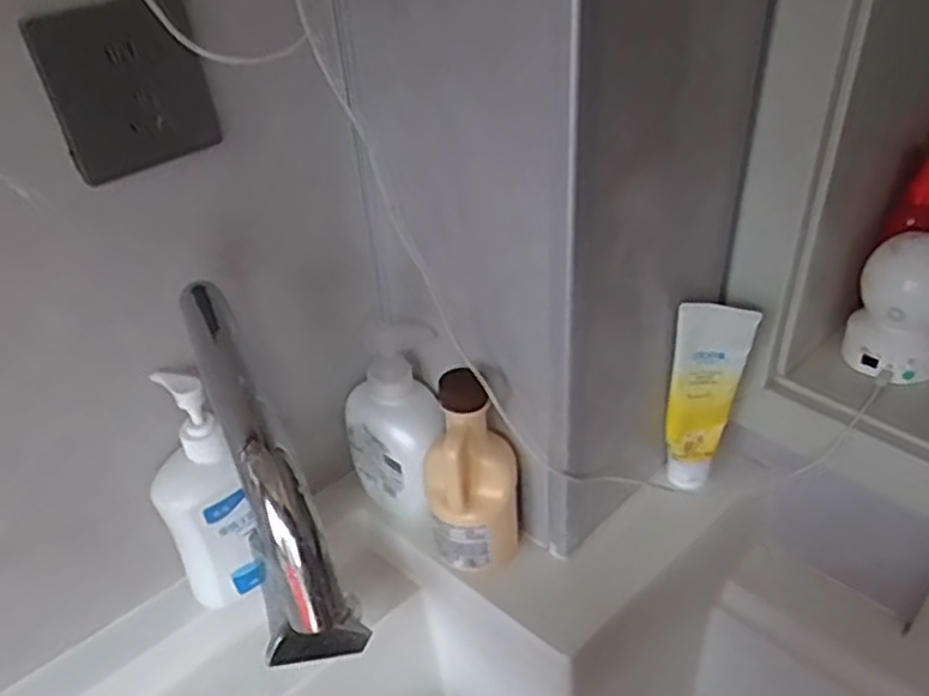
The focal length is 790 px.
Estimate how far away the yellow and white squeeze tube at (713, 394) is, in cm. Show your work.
Endpoints: (721, 304), (689, 491)
Physical size ~ 15.9 cm
Apparent size = sqrt((721 - 689)**2 + (491 - 304)**2) = 190 px
Distance = focal length * physical size / apparent size = 790 * 15.9 / 190 = 66.1 cm
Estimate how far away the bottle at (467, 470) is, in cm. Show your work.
Endpoints: (468, 368), (474, 572)
Physical size ~ 15.4 cm
Apparent size = sqrt((474 - 468)**2 + (572 - 368)**2) = 204 px
Distance = focal length * physical size / apparent size = 790 * 15.4 / 204 = 59.6 cm
